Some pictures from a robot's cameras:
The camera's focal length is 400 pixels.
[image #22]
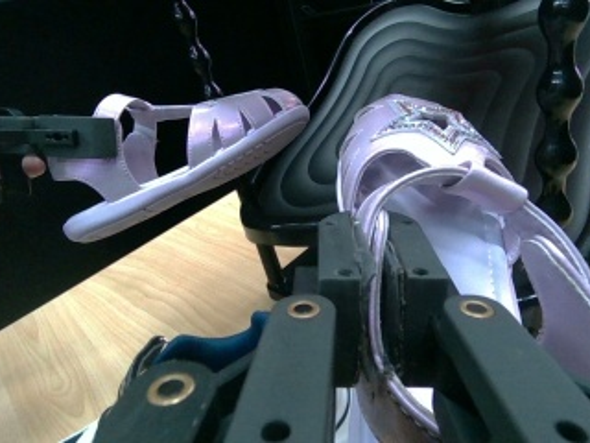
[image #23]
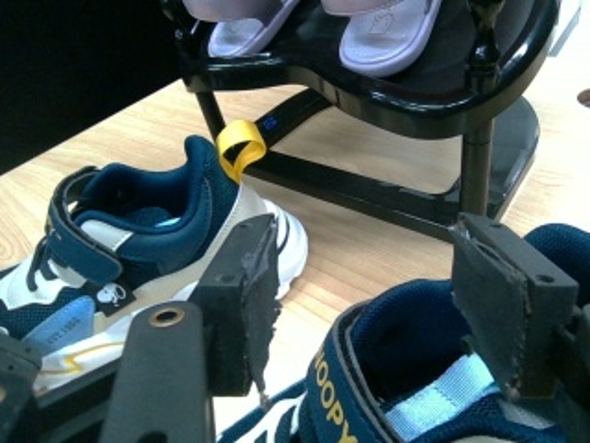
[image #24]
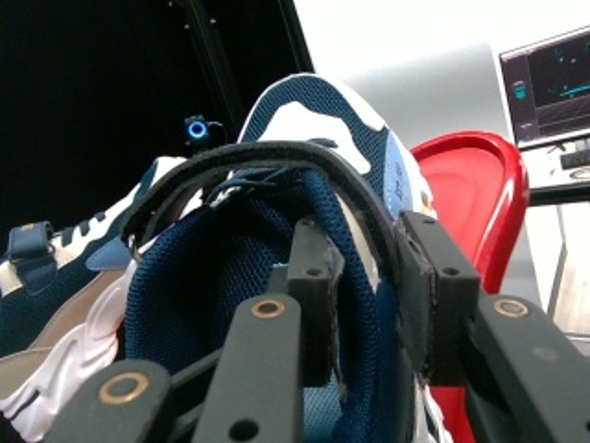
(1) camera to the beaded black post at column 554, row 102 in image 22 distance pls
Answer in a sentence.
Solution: The range from the camera to the beaded black post at column 554, row 102 in image 22 is 144 mm.
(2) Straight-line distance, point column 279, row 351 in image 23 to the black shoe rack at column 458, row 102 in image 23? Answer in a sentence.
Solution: Point column 279, row 351 in image 23 and the black shoe rack at column 458, row 102 in image 23 sit about 167 mm from each other.
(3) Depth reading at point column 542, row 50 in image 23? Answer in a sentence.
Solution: Point column 542, row 50 in image 23 is at a depth of 193 mm.
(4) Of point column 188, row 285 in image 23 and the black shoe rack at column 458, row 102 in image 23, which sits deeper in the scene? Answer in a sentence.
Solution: Between point column 188, row 285 in image 23 and the black shoe rack at column 458, row 102 in image 23, the more distant from the lens is point column 188, row 285 in image 23.
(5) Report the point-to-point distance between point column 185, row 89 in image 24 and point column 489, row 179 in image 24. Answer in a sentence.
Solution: The 3D distance between point column 185, row 89 in image 24 and point column 489, row 179 in image 24 comes to 1363 mm.
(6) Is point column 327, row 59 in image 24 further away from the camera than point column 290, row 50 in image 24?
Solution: yes
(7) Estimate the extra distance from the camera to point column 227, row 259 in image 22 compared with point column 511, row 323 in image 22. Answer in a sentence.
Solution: Along the optical axis, point column 227, row 259 in image 22 is offset behind point column 511, row 323 in image 22 by 435 mm.
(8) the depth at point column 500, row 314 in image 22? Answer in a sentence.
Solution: The picture puts point column 500, row 314 in image 22 at a depth of 65 mm.
